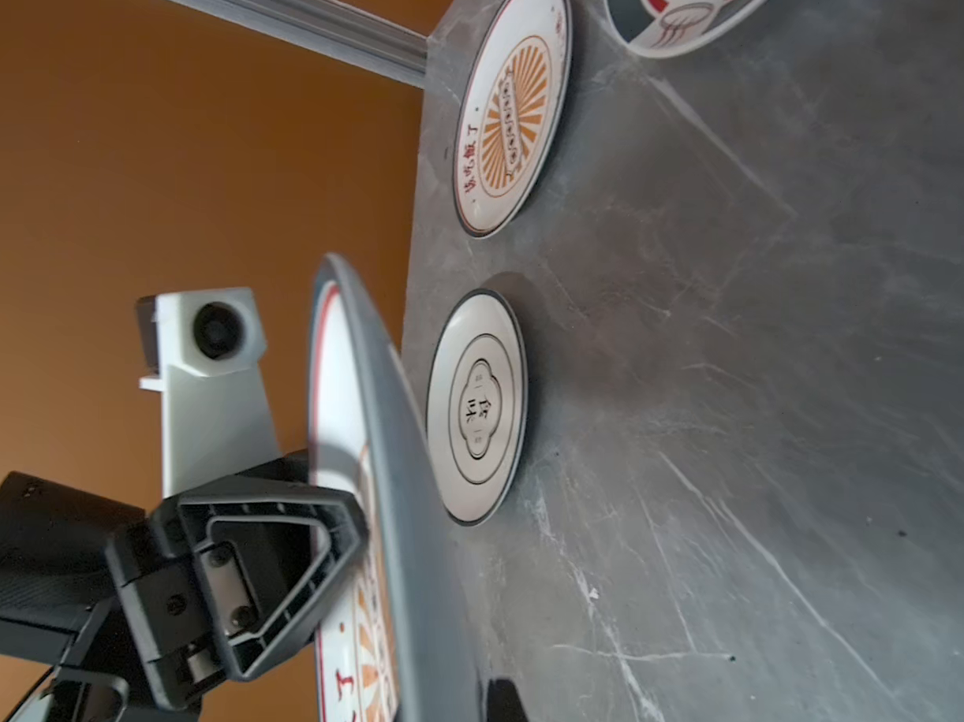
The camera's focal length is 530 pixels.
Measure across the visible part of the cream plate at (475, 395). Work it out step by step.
Real size ≈ 17.8 cm
Edge pixels: (476, 290), (476, 522)
Size in the image = 522 − 290 = 232 px
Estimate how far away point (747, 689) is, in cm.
21.9
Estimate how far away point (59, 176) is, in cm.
56.7
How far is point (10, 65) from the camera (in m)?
0.546
